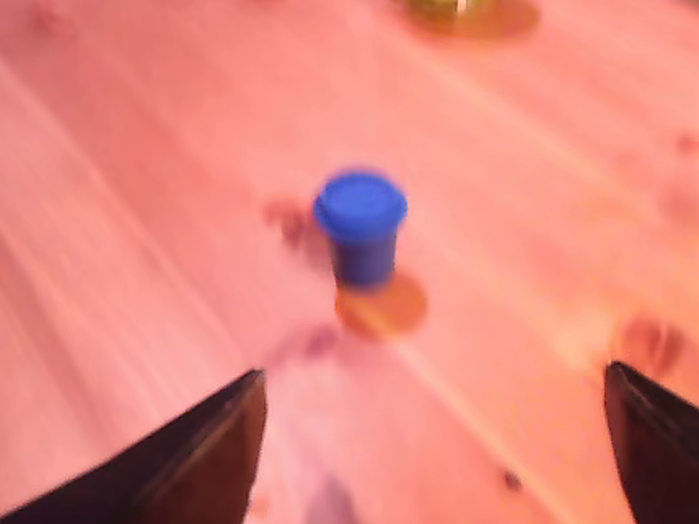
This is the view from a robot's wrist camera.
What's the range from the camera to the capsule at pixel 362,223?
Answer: Looks like 0.271 m.
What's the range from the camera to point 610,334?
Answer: Looks like 0.280 m.
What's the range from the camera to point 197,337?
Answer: Looks like 0.290 m.
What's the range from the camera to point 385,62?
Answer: Looks like 0.415 m.
